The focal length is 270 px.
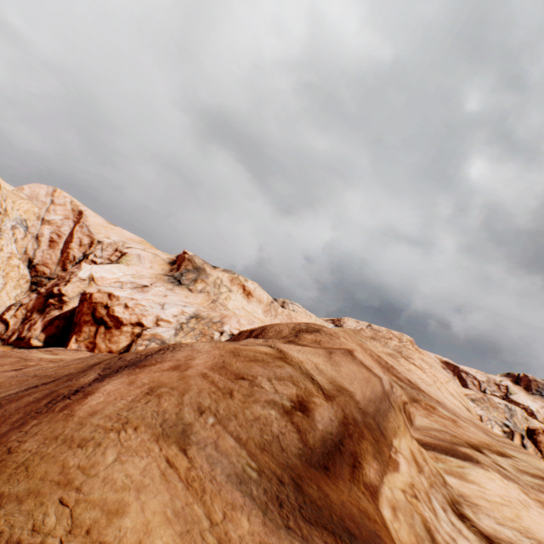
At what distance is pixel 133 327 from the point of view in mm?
22547

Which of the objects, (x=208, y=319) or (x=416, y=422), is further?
(x=208, y=319)

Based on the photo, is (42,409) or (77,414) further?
(42,409)

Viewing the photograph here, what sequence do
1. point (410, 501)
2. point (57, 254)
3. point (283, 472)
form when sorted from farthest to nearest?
1. point (57, 254)
2. point (410, 501)
3. point (283, 472)

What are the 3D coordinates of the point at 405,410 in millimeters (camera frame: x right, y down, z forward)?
(2715, 2819, 5551)

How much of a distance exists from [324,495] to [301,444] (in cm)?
60

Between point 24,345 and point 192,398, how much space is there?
28.6m

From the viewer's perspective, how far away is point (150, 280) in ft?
109

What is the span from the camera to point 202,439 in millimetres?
2736

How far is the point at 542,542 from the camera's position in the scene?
3.37 m

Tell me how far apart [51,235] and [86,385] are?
43.4 m

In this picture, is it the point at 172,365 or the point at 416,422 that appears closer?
the point at 172,365

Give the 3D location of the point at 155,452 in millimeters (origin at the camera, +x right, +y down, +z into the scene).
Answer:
(-941, 1466, 2207)

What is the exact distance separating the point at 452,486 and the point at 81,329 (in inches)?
1051

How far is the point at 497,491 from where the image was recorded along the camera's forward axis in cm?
404

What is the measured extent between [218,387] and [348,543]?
81.1 inches

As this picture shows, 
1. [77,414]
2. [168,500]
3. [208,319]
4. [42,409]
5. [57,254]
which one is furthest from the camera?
[57,254]

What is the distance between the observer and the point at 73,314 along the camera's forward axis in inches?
996

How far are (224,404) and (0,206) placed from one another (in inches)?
1382

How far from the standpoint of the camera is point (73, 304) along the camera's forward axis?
26125 mm

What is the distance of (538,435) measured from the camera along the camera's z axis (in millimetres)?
38906

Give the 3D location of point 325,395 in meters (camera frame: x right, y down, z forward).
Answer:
(0.78, 1.81, 3.97)

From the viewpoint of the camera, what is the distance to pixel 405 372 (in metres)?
8.27
